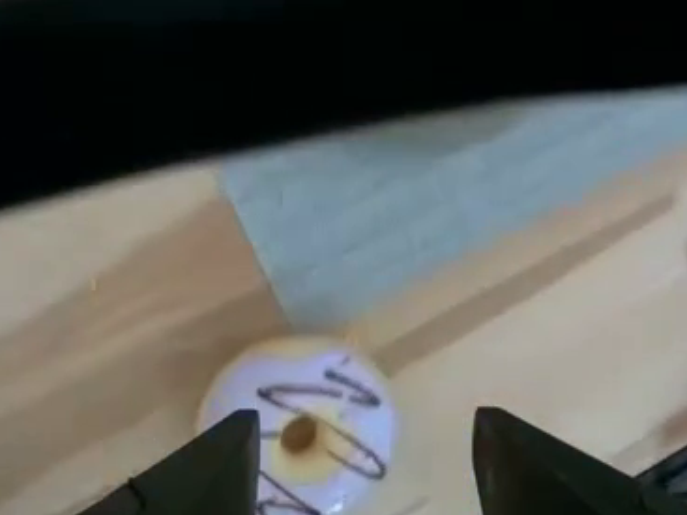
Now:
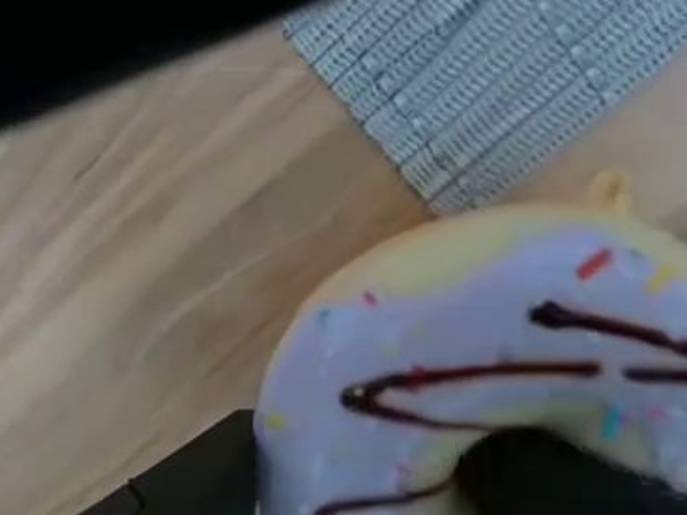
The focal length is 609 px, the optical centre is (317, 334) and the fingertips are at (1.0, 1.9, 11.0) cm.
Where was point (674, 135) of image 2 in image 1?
[380, 320]
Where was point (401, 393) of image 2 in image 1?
[279, 394]
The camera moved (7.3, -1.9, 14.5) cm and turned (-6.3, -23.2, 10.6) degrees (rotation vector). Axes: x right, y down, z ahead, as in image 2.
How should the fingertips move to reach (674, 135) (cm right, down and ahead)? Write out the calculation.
Match in image 1: (380, 320)
Lens distortion: small
Corrected for the turn = (380, 320) rotated by (6.3, 23.2, -10.6) degrees = (646, 207)
Shift in y = 207 − 135 = 72 px
Pixels from centre = 207 − 334 = -127 px
Depth = (focal length × move down − pixels from centre × move ahead) ÷ shift = (609 × (-1.9) − (-127) × 14.5) ÷ 72 = (-1157.1 − (-1841.5)) ÷ 72 = 684.4 ÷ 72 = 9.5 cm
Right of the camera = (x − centre x) × depth ÷ focal length = (674 − 317) × 9.5 ÷ 609 = 5.6 cm
Down from the camera = (y − centre y) × depth ÷ focal length = (135 − 334) × 9.5 ÷ 609 = -3.1 cm
Offset = (right, down, depth) − fingertips = (5.6, -3.1, 9.5) − (1.0, 1.9, 11.0) = (4.6, -5.0, -1.5) cm
Is that point where the fingertips would close? no
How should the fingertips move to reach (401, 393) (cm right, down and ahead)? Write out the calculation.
Match in image 1: (279, 394)
Lens distortion: small
Corrected for the turn = (279, 394) rotated by (6.3, 23.2, -10.6) degrees = (539, 310)
Shift in x = 539 − 401 = 138 px
Pixels from centre = 539 − 317 = 222 px
Depth = (focal length × move right − pixels from centre × move ahead) ÷ shift = (609 × 7.3 − 222 × 14.5) ÷ 138 = (4445.7 − 3219) ÷ 138 = 1226.7 ÷ 138 = 8.9 cm
Right of the camera = (x − centre x) × depth ÷ focal length = (401 − 317) × 8.9 ÷ 609 = 1.2 cm
Down from the camera = (y − centre y) × depth ÷ focal length = (393 − 334) × 8.9 ÷ 609 = 0.9 cm
Offset = (right, down, depth) − fingertips = (1.2, 0.9, 8.9) − (1.0, 1.9, 11.0) = (0.2, -1.0, -2.1) cm
Is that point where the fingertips would close? maybe
